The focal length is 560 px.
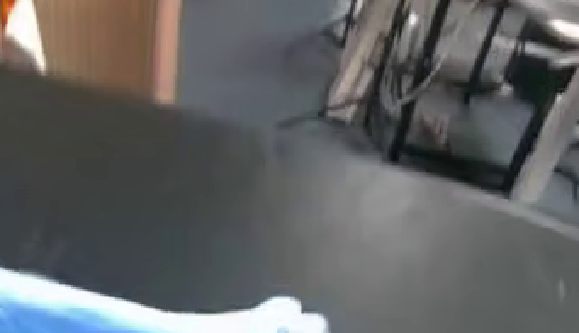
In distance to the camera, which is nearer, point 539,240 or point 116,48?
point 539,240

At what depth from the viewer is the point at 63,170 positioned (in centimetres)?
42.8

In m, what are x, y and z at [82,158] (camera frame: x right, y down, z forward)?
(-0.168, -0.006, 0.448)

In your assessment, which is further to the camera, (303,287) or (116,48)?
(116,48)

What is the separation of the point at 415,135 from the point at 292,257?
236.5 cm

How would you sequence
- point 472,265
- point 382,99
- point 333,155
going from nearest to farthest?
1. point 472,265
2. point 333,155
3. point 382,99

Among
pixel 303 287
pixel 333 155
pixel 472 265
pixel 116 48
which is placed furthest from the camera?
pixel 116 48

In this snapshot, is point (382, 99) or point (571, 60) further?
point (382, 99)

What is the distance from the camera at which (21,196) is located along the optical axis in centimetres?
39.0

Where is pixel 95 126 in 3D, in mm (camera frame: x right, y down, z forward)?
(-173, -35, 497)

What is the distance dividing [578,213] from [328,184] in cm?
223.8

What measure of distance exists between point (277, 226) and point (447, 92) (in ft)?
10.290

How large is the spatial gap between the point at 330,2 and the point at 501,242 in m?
4.352

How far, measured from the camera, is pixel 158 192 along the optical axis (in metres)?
0.427

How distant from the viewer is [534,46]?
3604mm

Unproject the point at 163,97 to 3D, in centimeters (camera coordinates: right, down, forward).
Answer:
(-36.2, -19.4, 161.3)

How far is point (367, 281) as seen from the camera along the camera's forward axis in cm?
38.5

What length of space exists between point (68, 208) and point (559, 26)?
1.301 meters

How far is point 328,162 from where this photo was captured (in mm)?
525

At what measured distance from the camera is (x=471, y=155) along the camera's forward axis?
2662 millimetres

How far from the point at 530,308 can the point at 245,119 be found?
2.160m

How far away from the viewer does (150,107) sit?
546 mm

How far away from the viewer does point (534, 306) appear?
39.9cm
